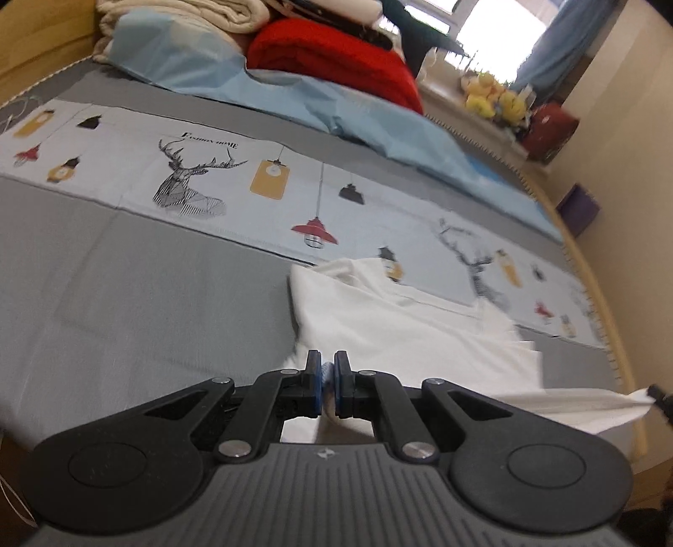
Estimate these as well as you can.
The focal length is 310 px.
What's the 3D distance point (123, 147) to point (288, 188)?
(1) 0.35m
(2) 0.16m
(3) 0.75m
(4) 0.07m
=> (1) 0.35m
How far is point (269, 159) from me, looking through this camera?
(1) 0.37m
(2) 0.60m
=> (2) 0.60m
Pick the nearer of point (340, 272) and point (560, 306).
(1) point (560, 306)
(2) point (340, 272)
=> (2) point (340, 272)
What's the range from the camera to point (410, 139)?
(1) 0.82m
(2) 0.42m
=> (1) 0.82m
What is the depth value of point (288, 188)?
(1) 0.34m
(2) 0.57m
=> (2) 0.57m
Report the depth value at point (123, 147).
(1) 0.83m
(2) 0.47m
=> (2) 0.47m
